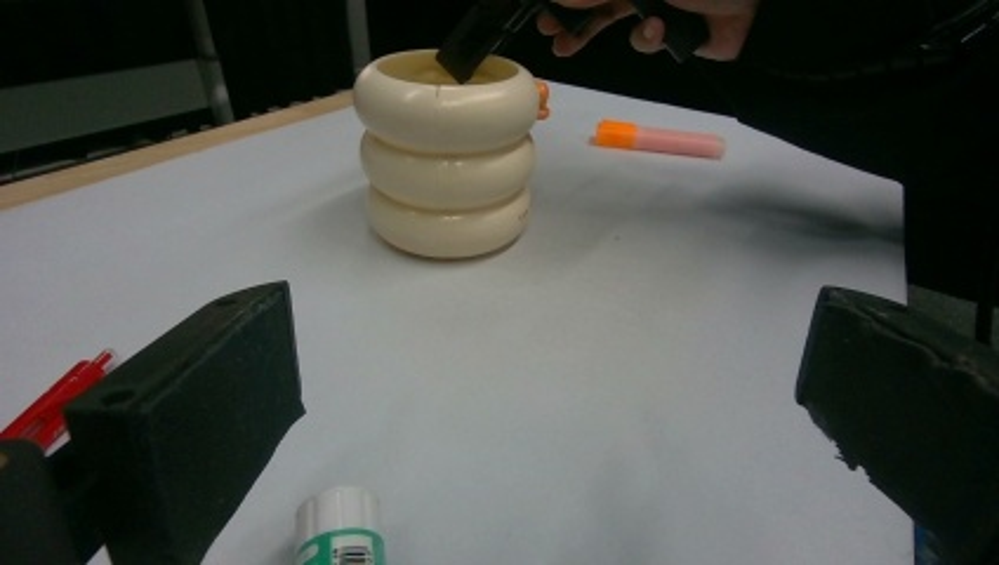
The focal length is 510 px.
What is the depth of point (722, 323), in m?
0.267
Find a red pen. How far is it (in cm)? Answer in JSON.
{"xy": [38, 424], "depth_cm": 18.5}
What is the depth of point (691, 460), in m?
0.196
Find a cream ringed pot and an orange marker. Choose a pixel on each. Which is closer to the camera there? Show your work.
Cream ringed pot: at (446, 142), depth ≈ 25.7 cm
Orange marker: at (618, 135), depth ≈ 46.4 cm
Compare the depths: 25.7 < 46.4
Closer to the camera: cream ringed pot
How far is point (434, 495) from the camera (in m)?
0.179
